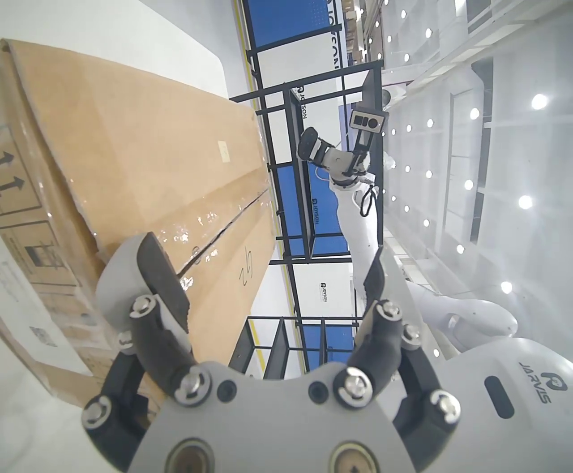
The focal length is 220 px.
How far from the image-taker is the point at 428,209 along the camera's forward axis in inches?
202.21

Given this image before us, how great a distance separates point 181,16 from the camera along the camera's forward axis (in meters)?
1.316

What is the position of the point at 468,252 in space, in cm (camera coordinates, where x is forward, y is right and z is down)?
(435.4, 413.8, 26.3)

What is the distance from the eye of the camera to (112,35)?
25.6 cm

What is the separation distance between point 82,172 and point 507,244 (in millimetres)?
5737

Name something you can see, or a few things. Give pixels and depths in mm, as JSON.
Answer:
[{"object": "box", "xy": [134, 170], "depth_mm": 110}]

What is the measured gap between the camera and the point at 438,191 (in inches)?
190.08

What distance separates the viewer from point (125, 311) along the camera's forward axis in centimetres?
7.8

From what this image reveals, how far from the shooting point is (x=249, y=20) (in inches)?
91.33

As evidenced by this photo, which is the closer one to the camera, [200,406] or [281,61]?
[200,406]

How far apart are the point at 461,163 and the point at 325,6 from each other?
4194 millimetres

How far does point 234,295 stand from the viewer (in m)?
0.222

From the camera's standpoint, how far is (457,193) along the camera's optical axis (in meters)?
4.470

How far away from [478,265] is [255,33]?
18.534 feet

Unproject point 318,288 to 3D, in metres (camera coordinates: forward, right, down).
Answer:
(3.495, 0.722, 0.787)

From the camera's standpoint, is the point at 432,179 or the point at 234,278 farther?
the point at 432,179

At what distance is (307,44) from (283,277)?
300.0cm

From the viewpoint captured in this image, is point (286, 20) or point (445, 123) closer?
point (286, 20)
